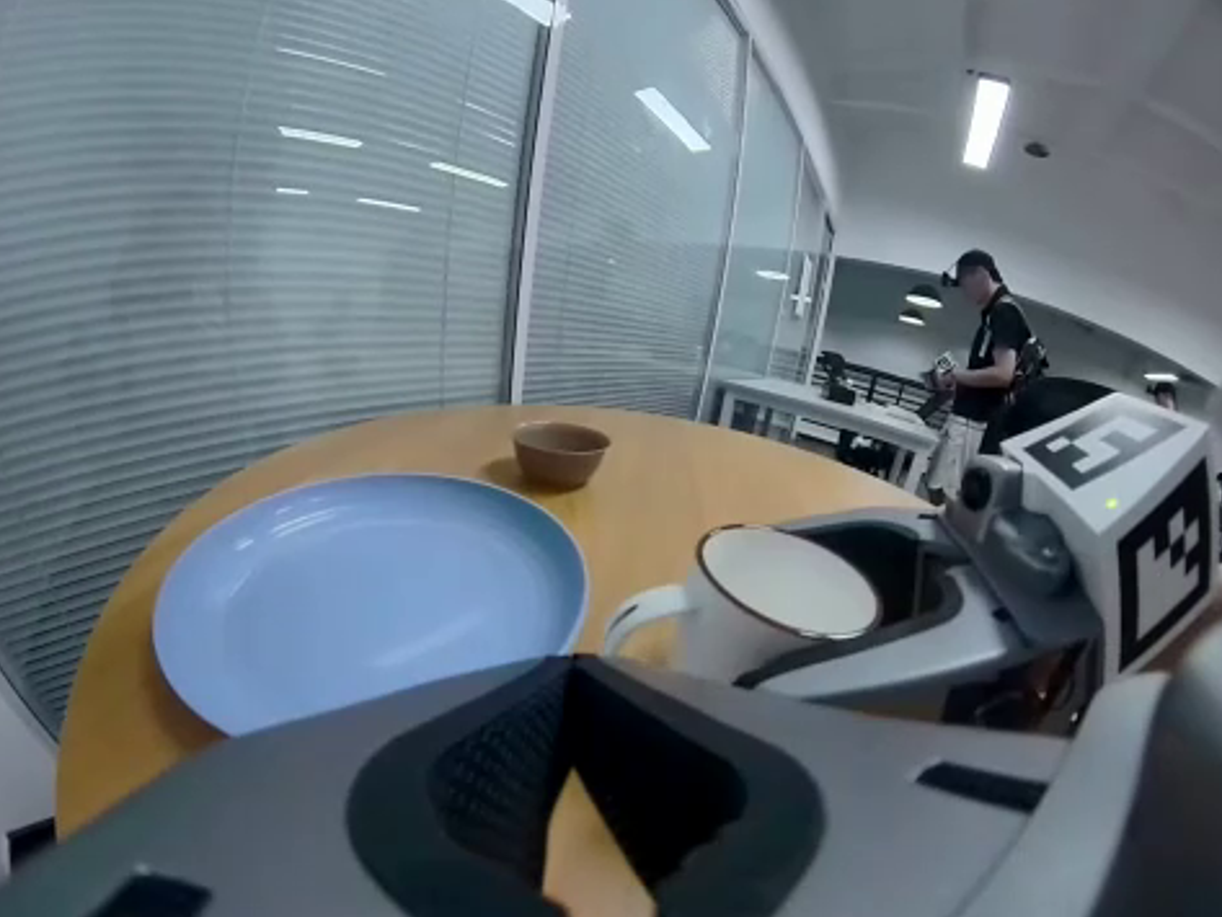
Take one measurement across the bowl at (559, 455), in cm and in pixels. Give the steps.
Physical size ~ 9.2 cm
Opposite edges: (515, 454), (603, 454)
Size in pixels = 603 - 515 = 88 px
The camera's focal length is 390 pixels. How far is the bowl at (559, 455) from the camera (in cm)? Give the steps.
Distance = focal length * physical size / size in pixels = 390 * 9.2 / 88 = 40.8 cm
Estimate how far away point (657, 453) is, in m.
0.58
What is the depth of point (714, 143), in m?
1.13
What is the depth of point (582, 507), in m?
0.39
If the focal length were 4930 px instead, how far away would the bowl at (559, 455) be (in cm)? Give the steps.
Distance = focal length * physical size / size in pixels = 4930 * 9.2 / 88 = 515.4 cm
